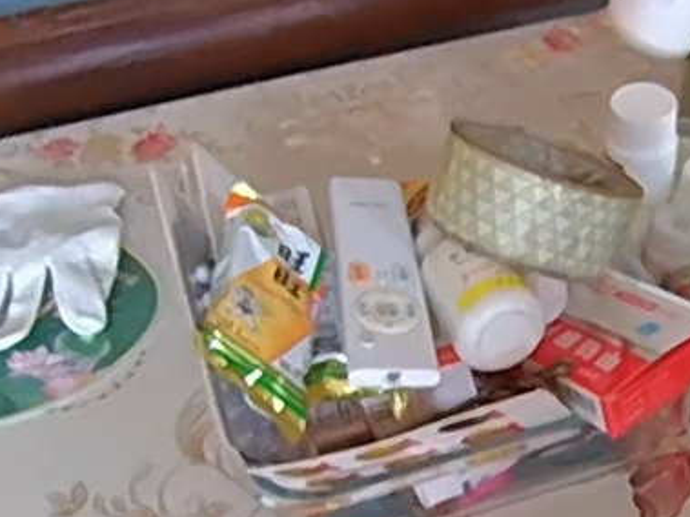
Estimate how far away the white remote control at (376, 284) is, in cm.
44.6
